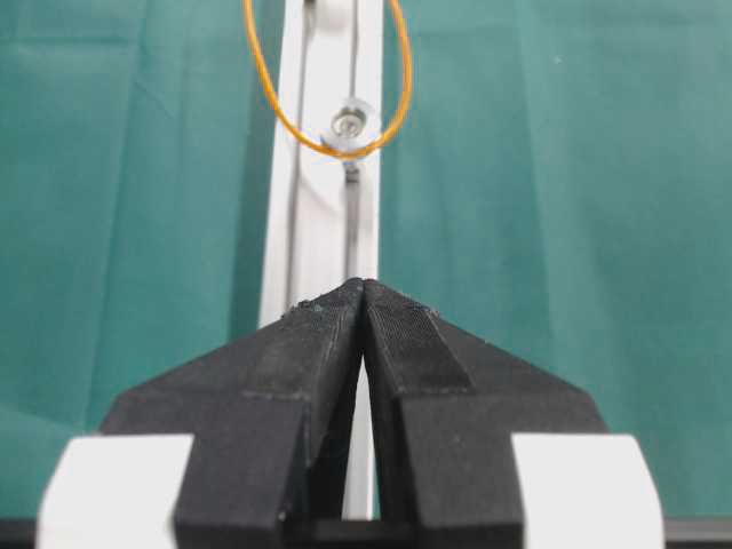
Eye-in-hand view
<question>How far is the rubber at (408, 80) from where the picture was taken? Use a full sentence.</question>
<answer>The camera sees the rubber at (408, 80) at a depth of 44.0 cm.</answer>
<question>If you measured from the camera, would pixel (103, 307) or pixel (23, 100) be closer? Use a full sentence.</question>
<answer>The nearer to the camera, of pixel (103, 307) and pixel (23, 100), is pixel (103, 307).</answer>
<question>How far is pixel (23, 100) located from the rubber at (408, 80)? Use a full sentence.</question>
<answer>A string stretched from pixel (23, 100) to the rubber at (408, 80) would measure 23.8 cm.</answer>
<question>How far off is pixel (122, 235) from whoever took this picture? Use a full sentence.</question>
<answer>The distance between the lens and pixel (122, 235) is 40.7 cm.</answer>
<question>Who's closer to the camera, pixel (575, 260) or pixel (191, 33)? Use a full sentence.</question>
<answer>Between pixel (575, 260) and pixel (191, 33), the one that comes first in depth is pixel (575, 260).</answer>
